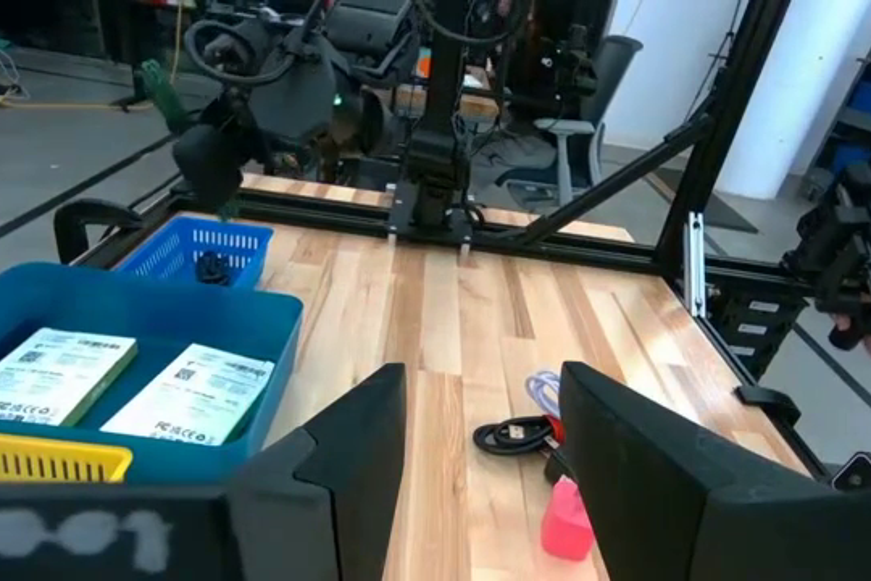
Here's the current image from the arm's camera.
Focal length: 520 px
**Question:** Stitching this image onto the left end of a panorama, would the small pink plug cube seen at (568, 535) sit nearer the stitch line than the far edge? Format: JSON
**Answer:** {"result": "yes"}

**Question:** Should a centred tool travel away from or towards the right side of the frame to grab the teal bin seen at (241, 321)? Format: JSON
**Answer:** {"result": "away from"}

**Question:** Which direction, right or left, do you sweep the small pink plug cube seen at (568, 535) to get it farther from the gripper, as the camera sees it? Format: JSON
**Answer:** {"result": "right"}

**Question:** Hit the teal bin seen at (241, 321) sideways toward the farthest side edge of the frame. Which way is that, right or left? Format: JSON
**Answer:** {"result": "right"}

